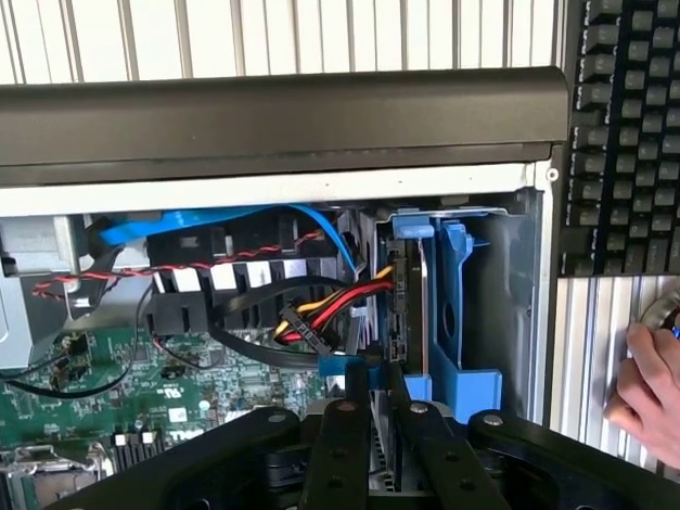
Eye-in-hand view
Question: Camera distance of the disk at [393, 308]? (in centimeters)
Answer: 19.1 centimeters

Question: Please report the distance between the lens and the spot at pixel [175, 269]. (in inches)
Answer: 9.3 inches

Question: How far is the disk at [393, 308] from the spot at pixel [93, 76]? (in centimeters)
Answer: 28.6 centimeters

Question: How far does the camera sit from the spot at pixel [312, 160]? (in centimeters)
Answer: 16.3 centimeters

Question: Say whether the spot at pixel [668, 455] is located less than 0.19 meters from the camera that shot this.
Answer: No

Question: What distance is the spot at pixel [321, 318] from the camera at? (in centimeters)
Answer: 16.0 centimeters

